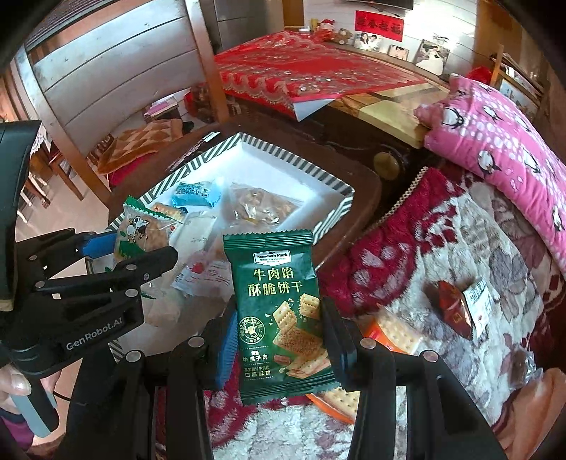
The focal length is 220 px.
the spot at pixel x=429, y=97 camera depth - 0.502m
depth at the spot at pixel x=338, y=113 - 0.475m
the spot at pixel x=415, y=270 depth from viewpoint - 0.231m
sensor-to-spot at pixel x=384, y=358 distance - 0.064m
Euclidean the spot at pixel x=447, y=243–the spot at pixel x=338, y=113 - 0.418m
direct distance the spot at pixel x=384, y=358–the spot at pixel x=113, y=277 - 0.134m
